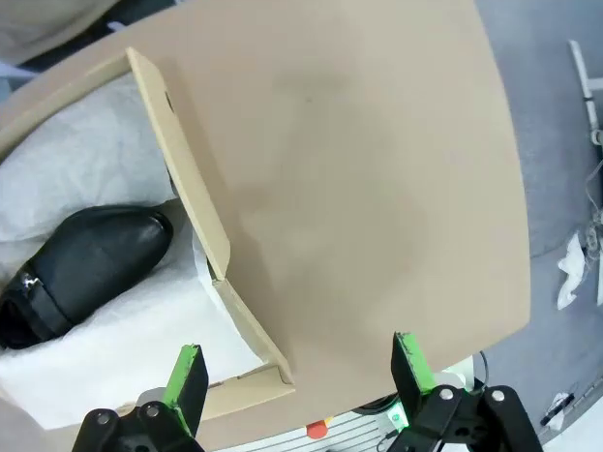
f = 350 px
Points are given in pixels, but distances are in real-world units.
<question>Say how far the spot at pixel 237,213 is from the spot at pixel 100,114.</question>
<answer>around 0.188 m</answer>
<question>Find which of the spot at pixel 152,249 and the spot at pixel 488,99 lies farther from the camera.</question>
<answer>the spot at pixel 488,99</answer>
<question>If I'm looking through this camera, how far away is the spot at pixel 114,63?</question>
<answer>around 0.242 m</answer>
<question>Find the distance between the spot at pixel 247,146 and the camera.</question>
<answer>around 0.383 m</answer>
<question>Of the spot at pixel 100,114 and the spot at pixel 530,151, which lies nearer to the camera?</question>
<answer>the spot at pixel 100,114</answer>
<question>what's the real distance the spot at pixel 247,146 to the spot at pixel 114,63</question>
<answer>around 0.176 m</answer>
